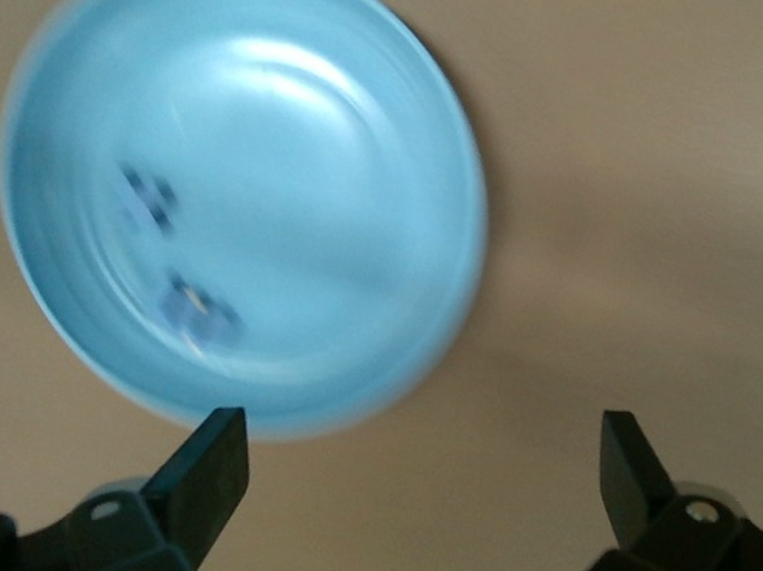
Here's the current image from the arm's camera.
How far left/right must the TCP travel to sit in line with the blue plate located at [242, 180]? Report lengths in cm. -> Left by 8.6 cm.
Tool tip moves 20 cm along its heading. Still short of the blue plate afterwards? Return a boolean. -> False
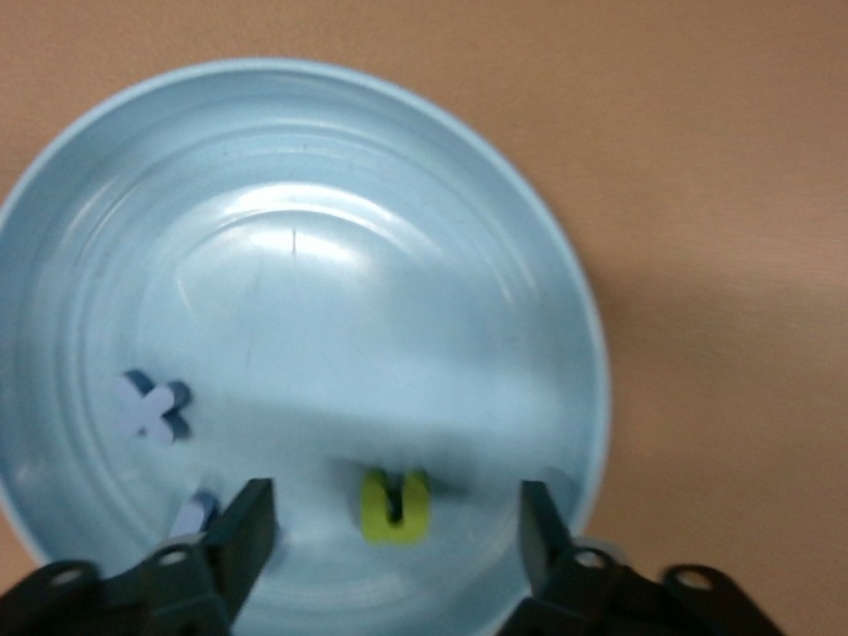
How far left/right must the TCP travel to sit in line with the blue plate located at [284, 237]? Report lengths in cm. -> Left by 3.7 cm.
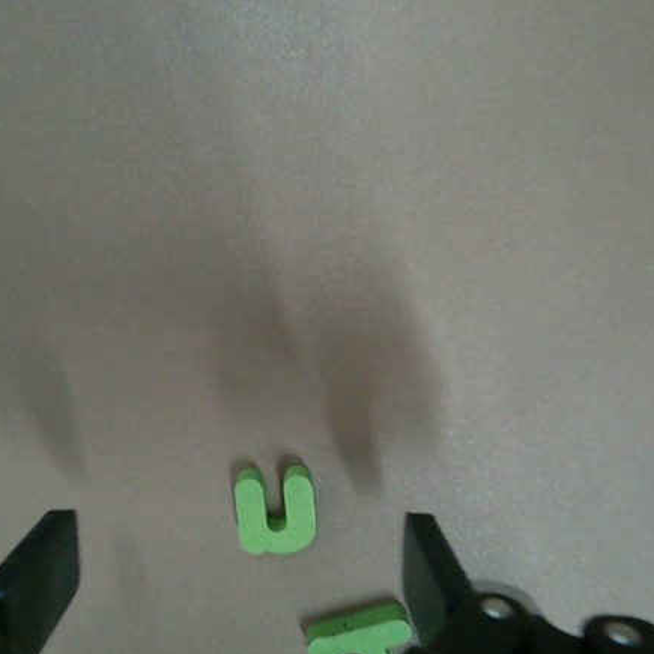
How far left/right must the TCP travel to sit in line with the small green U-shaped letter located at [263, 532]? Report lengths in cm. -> Right by 0.6 cm.
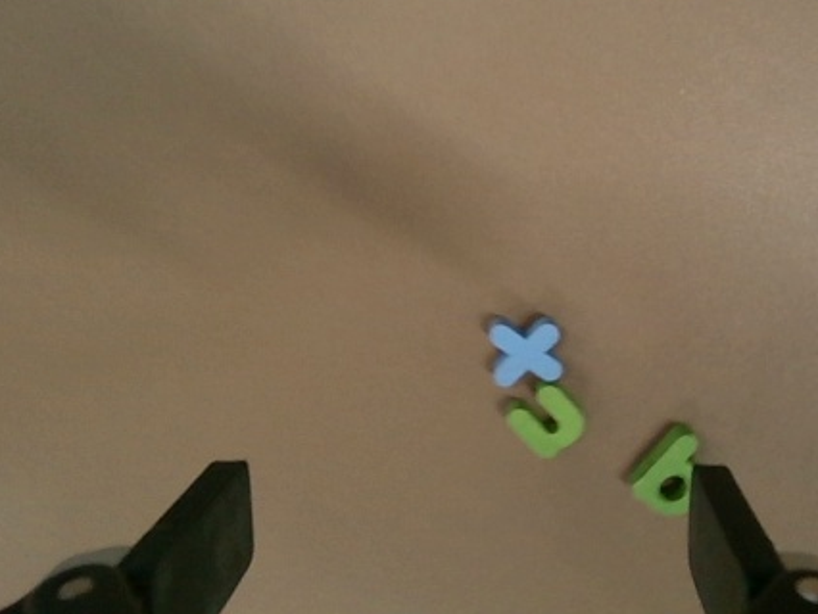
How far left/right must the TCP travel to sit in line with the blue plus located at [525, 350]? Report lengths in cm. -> Right by 1.3 cm.
